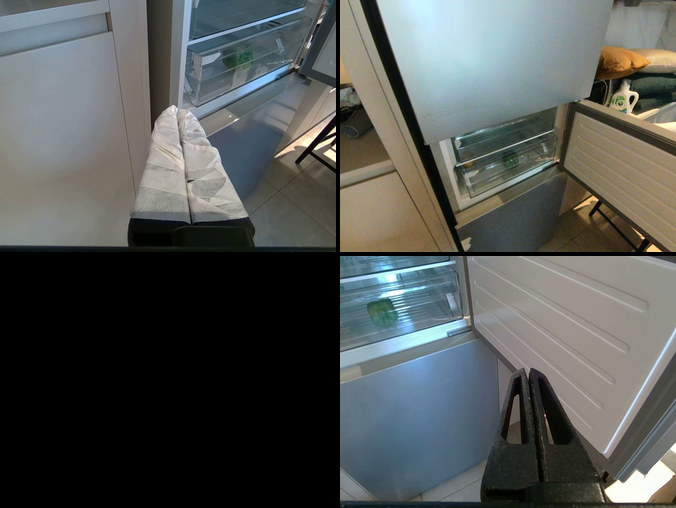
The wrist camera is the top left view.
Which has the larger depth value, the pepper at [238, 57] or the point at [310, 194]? The point at [310, 194]
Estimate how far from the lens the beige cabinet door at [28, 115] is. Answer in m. 0.372 meters
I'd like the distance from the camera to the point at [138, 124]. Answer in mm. 554 millimeters
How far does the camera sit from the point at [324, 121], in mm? 1852 millimeters
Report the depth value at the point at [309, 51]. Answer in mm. 772 millimeters
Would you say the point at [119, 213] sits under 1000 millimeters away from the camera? Yes
